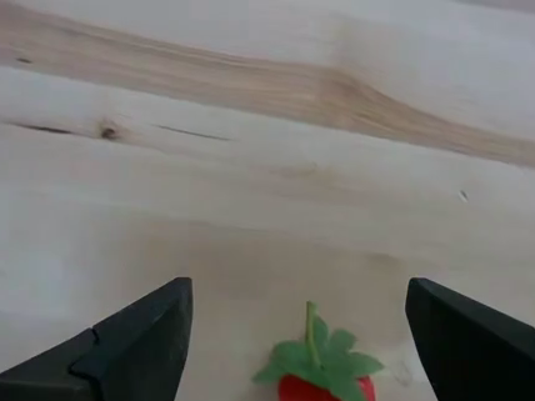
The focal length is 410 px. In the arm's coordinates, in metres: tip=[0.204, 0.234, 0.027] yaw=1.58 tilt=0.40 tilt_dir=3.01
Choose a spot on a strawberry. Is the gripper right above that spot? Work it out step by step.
Strawberry: at (320, 370)
Going straight down, the gripper lands at: (293, 285)
Gap right in the image ≈ 0.007 m
Gap up in the image ≈ -0.026 m
Image right, in the arm's axes = (cos(yaw), sin(yaw)) = (cos(1.58), sin(1.58)) = (-0.009, 1.000)
Image up, in the arm's axes = (-sin(yaw), cos(yaw)) = (-1.000, -0.009)
Move = gap right · image right + gap up · image up = 0.007 · (-0.009, 1.000) + (-0.026) · (-1.000, -0.009) = (0.026, 0.007) m
Goal = tip + move = (0.204, 0.234) + (0.026, 0.007) = (0.230, 0.241) m
Distance to move = √(0.026² + 0.007²) = 0.027 m
Lined up (within 0.02 m)? 0.027 ≥ 0.02, so no
